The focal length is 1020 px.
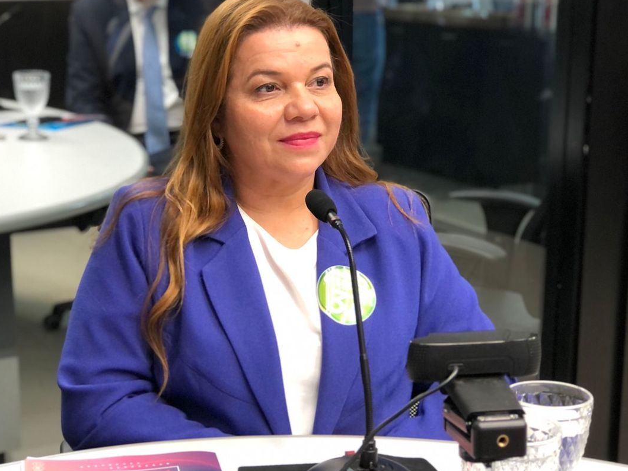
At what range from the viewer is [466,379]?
0.85 metres

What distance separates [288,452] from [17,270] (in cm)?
160

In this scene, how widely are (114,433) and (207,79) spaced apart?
1.80ft

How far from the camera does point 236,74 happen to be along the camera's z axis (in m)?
1.55

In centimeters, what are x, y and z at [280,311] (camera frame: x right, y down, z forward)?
(-5, 11, 153)

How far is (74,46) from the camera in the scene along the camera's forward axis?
105 inches

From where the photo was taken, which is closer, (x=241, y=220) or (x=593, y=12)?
(x=241, y=220)

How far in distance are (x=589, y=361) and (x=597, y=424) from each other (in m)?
0.17

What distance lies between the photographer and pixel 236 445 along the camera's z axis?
1225 millimetres

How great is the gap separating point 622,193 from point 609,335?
35 cm

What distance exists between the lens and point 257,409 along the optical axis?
1462mm

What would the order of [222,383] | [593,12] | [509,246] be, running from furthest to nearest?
[509,246], [593,12], [222,383]

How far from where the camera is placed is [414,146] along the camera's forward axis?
9.31ft

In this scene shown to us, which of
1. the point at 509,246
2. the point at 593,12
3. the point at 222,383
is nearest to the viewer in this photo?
the point at 222,383

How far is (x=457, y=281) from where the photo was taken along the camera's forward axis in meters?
1.64

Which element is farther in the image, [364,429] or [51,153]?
[51,153]

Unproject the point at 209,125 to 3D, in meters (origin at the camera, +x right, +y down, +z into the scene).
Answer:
(-0.16, -0.17, 1.58)

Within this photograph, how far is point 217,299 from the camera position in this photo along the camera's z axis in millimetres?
1475

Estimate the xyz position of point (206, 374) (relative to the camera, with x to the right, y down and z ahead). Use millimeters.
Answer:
(-153, 199, 1450)

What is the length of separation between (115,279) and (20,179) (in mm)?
1005

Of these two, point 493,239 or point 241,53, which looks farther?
point 493,239

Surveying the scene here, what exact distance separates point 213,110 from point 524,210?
1.37 meters

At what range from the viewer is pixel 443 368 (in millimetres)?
849
